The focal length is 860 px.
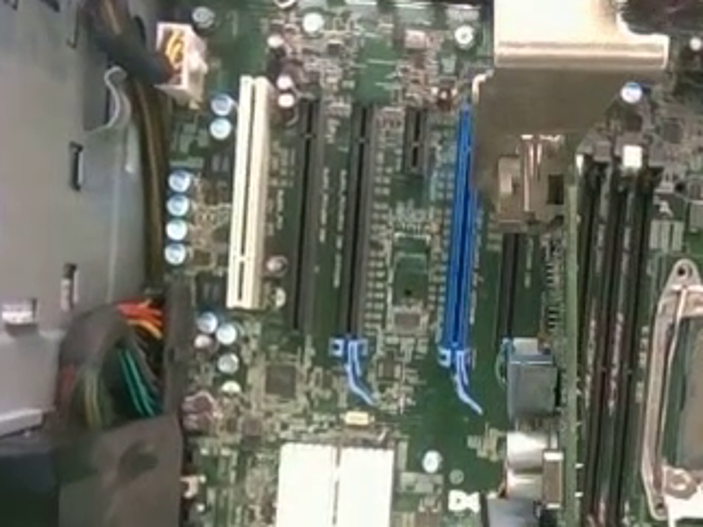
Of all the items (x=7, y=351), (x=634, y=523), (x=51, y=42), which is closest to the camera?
(x=7, y=351)

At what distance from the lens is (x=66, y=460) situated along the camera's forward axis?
0.780ft

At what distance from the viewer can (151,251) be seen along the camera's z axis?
13.58 inches

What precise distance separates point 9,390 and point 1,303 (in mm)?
25

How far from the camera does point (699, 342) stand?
31.8 centimetres

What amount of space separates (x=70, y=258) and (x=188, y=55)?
0.283 ft

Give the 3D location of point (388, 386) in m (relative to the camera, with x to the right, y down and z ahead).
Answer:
(0.015, 0.048, 0.333)

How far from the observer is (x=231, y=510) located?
13.33 inches

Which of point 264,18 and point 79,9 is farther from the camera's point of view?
point 264,18

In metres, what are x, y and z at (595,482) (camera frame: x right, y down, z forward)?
(0.095, 0.085, 0.319)

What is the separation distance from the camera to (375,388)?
13.15 inches

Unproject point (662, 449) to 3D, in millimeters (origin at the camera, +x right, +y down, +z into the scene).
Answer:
(121, 72, 317)

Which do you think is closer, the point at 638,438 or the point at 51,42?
the point at 51,42

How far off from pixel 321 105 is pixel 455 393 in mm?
121

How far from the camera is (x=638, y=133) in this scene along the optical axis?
32.7 centimetres

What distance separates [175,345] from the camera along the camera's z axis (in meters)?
0.33

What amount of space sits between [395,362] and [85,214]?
0.12 metres

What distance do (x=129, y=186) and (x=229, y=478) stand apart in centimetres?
11.6

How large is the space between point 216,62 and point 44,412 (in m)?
0.15

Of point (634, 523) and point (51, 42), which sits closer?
point (51, 42)

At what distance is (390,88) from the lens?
1.118ft

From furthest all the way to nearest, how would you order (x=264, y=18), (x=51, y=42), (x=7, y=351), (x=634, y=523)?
(x=264, y=18) > (x=634, y=523) > (x=51, y=42) > (x=7, y=351)

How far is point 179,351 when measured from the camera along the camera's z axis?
1.085ft
